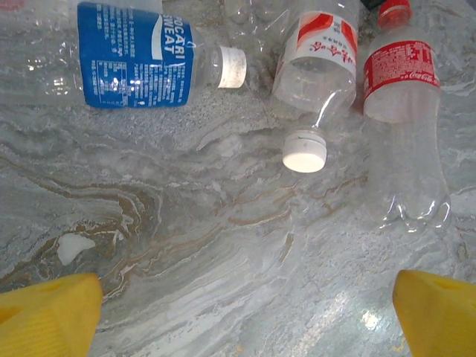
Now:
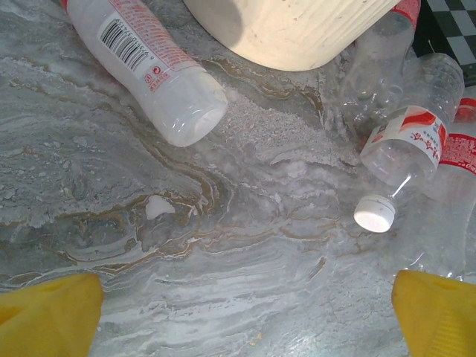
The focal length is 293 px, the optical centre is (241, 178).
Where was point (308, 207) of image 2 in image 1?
[255, 183]
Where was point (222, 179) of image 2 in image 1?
[142, 188]
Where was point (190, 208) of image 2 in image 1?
[112, 234]
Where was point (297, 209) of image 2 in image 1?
[244, 190]
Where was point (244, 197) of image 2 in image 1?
[175, 199]
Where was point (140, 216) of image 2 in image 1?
[54, 265]
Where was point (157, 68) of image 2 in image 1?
out of view
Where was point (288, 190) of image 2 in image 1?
[227, 172]
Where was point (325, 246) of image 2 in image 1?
[288, 220]
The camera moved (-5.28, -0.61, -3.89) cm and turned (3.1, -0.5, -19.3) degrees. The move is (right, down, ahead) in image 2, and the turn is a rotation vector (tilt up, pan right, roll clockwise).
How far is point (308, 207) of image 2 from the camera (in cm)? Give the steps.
In image 1: (255, 183)
Lens distortion: small
Corrected for the turn = (255, 183) rotated by (-3.1, 0.5, 19.3) degrees = (252, 203)
Disparity in x = 252 - 308 = -56 px
Pixels from centre = 252 - 241 = 11 px
Depth = (focal length * move right - pixels from centre * move ahead) / disparity = (293 * (-5.28) - 11 * (-3.89)) / (-56) = (-1547.04 - (-42.79)) / (-56) = -1504.25 / (-56) = 26.9 cm
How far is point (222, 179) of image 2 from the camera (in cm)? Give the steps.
In image 1: (142, 188)
Lens distortion: small
Corrected for the turn = (142, 188) rotated by (-3.1, 0.5, 19.3) degrees = (144, 171)
Disparity in x = 144 - 222 = -78 px
Pixels from centre = 144 - 241 = -97 px
Depth = (focal length * move right - pixels from centre * move ahead) / disparity = (293 * (-5.28) - (-97) * (-3.89)) / (-78) = (-1547.04 - 377.33) / (-78) = -1924.37 / (-78) = 24.7 cm
